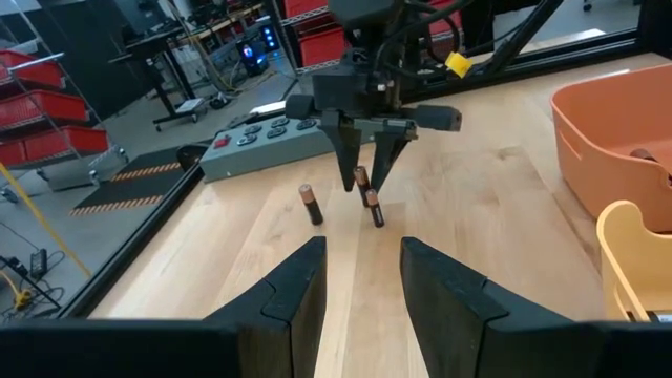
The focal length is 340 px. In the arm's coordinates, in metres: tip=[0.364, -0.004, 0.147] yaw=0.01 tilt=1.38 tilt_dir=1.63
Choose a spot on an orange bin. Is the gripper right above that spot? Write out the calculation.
Orange bin: at (612, 117)
Spot straight below the gripper: below the picture
Offset right in the picture ~ 0.243 m
Offset up in the picture ~ 0.244 m
Picture right, in the arm's axes = (cos(yaw), sin(yaw)) = (cos(0.01), sin(0.01)) = (1.000, 0.010)
Picture up, in the arm's axes = (-sin(yaw), cos(yaw)) = (-0.010, 1.000)
Move = offset right * picture right + offset up * picture up = 0.243 * (1.000, 0.010) + 0.244 * (-0.010, 1.000) = (0.241, 0.246) m
Goal = tip + move = (0.364, -0.004) + (0.241, 0.246) = (0.605, 0.242) m
Length of the move = sqrt(0.241**2 + 0.246**2) = 0.344 m
Lined up (within 0.02 m)? 0.344 >= 0.02, so no
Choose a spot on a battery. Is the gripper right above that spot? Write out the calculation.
Battery: at (307, 193)
Spot straight below the gripper: below the picture
Offset right in the picture ~ -0.077 m
Offset up in the picture ~ 0.236 m
Picture right, in the arm's axes = (cos(yaw), sin(yaw)) = (cos(0.01), sin(0.01)) = (1.000, 0.010)
Picture up, in the arm's axes = (-sin(yaw), cos(yaw)) = (-0.010, 1.000)
Move = offset right * picture right + offset up * picture up = -0.077 * (1.000, 0.010) + 0.236 * (-0.010, 1.000) = (-0.079, 0.235) m
Goal = tip + move = (0.364, -0.004) + (-0.079, 0.235) = (0.285, 0.231) m
Length of the move = sqrt((-0.079)**2 + 0.235**2) = 0.248 m
Lined up (within 0.02 m)? 0.248 >= 0.02, so no
